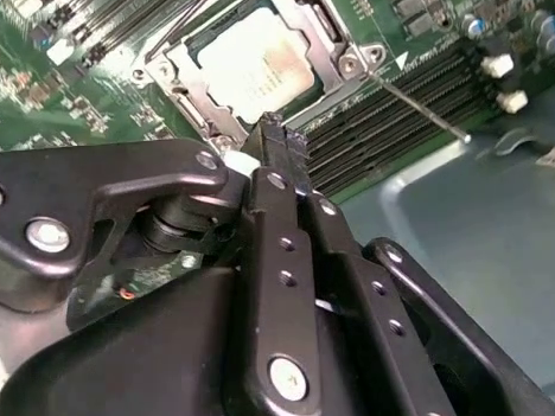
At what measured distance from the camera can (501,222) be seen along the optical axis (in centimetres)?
20.1

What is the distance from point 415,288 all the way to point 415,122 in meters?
0.143

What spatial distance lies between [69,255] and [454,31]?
0.201 metres

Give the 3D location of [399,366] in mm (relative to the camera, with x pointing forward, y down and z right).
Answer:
(76, 25, 19)

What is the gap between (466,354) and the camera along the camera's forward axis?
0.100 metres

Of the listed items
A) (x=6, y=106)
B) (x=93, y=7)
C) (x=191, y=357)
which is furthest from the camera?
(x=6, y=106)

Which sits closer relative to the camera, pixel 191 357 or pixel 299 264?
pixel 191 357

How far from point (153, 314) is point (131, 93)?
6.62 inches

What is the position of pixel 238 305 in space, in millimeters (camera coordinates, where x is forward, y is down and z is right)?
(78, 16, -6)

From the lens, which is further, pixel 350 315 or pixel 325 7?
pixel 325 7

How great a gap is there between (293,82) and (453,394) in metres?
0.149

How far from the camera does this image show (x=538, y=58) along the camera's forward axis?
0.224 metres

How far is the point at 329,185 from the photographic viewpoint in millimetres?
251

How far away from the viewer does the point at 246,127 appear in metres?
0.222

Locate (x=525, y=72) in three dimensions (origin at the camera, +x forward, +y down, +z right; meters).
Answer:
(0.227, -0.064, 0.117)

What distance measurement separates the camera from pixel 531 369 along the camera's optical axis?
6.14 inches

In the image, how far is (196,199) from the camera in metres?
0.104

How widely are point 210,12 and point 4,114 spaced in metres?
0.113

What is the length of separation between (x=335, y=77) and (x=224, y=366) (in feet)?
0.553

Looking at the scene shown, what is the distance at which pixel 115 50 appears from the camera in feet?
0.663

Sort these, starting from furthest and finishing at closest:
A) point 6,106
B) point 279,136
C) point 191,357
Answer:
1. point 6,106
2. point 279,136
3. point 191,357

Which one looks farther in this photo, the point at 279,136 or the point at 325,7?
the point at 325,7

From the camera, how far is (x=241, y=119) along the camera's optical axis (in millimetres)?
220
